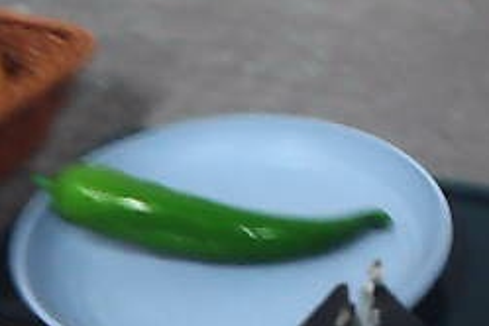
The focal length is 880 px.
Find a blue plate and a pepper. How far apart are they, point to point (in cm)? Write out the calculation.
Blue plate: at (154, 315), depth ≈ 39.6 cm
Pepper: at (132, 209), depth ≈ 40.9 cm
Difference across the image ≈ 4.8 cm
Depth difference = 40.9 - 39.6 = 1.3 cm
Total distance = √(difference across the image² + depth difference²) = √(4.8² + 1.3²) = 5.0 cm
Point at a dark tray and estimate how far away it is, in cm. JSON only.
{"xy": [486, 305], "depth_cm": 40.7}
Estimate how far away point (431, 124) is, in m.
0.553
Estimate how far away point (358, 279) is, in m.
0.416
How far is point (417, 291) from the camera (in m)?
0.377
